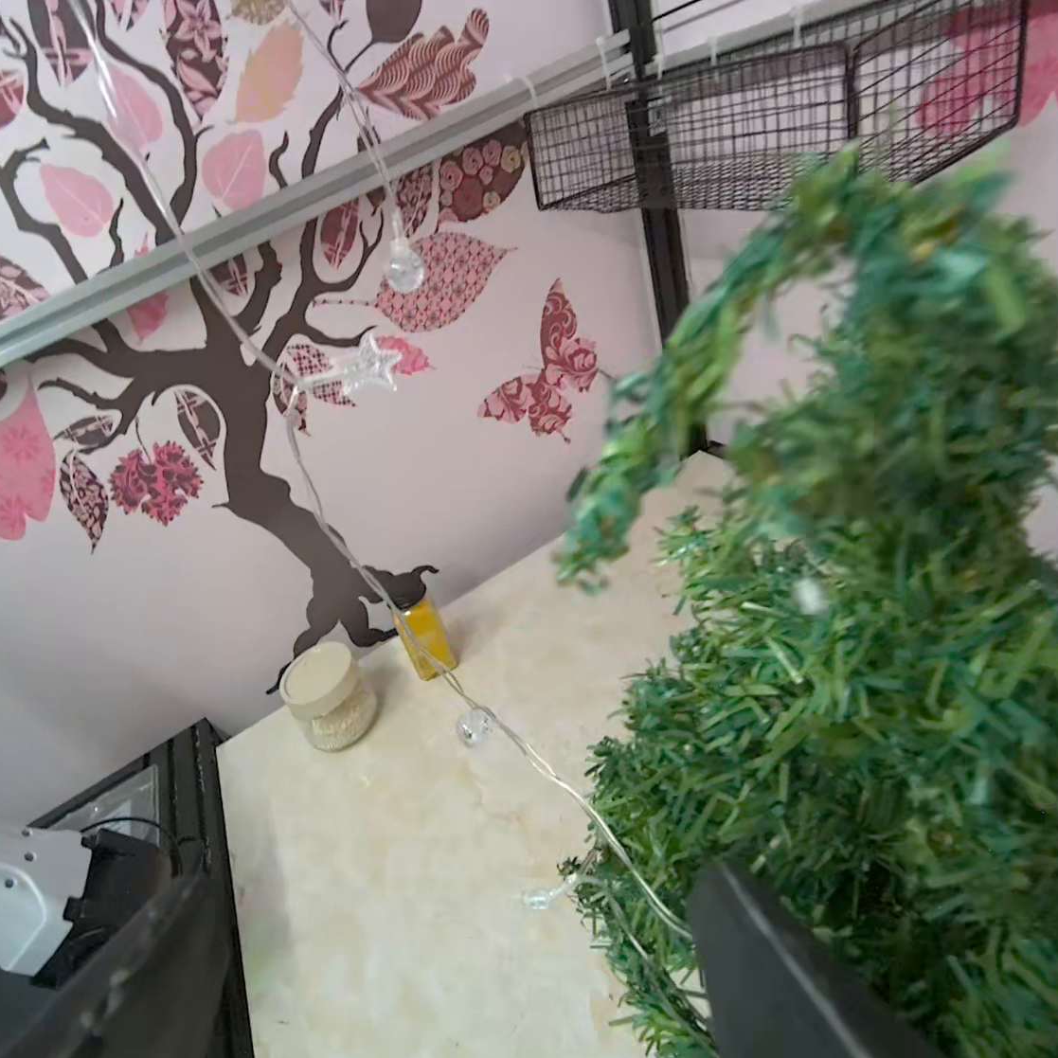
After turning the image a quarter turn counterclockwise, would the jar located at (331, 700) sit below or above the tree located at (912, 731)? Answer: below
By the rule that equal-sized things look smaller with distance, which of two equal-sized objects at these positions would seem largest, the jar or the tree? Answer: the tree
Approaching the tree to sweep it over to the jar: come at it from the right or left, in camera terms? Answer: right
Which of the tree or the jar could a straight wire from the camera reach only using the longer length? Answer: the jar
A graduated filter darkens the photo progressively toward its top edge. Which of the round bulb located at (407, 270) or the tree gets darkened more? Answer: the round bulb
